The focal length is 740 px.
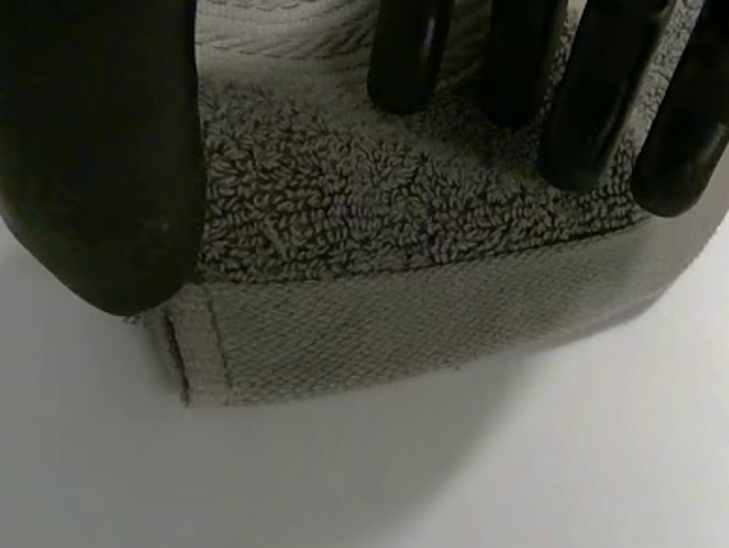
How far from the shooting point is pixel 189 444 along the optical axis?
177 millimetres

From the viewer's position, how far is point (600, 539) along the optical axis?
18.9cm

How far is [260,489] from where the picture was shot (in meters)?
0.17

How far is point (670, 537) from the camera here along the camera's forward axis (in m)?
0.20

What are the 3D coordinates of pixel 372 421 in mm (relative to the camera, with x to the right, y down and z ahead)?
(2, 37, 189)

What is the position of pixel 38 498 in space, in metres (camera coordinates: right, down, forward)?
(-0.069, 0.048, 0.164)

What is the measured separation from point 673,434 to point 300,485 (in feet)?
0.36

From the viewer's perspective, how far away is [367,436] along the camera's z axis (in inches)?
7.34

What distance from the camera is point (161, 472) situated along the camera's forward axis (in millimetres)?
172

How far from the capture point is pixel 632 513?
194mm

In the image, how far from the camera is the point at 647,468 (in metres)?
0.20

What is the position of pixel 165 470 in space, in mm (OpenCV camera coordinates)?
(-45, 44, 173)

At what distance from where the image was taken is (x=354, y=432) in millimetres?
186
